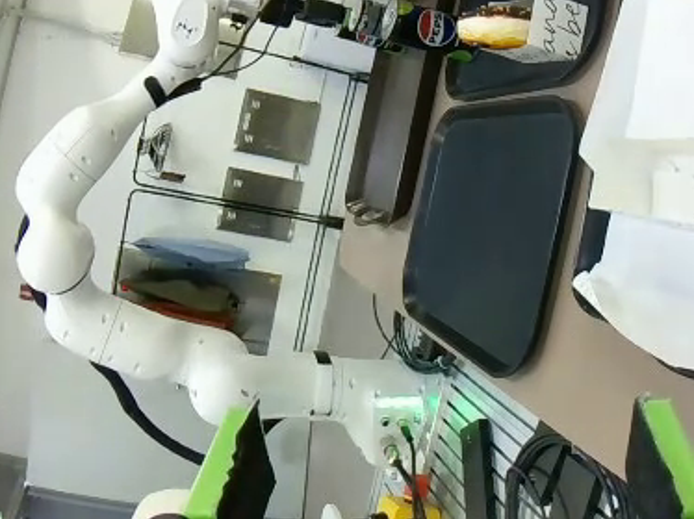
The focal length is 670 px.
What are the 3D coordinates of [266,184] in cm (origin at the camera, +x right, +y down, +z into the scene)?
(-52.1, -47.5, 426.6)

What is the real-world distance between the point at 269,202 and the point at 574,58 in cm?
379.7

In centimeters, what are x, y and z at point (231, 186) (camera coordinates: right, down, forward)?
(-74.5, -46.0, 423.6)

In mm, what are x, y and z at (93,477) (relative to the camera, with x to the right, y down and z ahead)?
(-1793, 1520, 4324)

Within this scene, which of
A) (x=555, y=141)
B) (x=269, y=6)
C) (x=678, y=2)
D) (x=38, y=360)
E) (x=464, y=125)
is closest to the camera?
(x=678, y=2)

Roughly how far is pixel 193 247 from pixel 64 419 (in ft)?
4.89

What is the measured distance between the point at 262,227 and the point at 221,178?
40.7 cm

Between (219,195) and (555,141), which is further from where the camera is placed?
(219,195)

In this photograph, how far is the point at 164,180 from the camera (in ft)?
13.64

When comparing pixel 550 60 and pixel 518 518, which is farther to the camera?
pixel 518 518

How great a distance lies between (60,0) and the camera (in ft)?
12.52

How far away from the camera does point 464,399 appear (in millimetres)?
985

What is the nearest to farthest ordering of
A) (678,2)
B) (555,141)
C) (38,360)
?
(678,2), (555,141), (38,360)

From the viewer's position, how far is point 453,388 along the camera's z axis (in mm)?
1024

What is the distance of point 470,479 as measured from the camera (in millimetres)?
916

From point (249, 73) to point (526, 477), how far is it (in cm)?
370.5

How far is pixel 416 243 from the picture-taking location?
86.7 centimetres

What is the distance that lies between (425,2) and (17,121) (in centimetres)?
376.2

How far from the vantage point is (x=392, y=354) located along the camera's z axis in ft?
4.09

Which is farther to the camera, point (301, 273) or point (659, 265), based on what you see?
point (301, 273)

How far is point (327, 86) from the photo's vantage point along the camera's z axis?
417.3 cm

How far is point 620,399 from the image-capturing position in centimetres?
44.4

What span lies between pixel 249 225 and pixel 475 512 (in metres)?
3.56
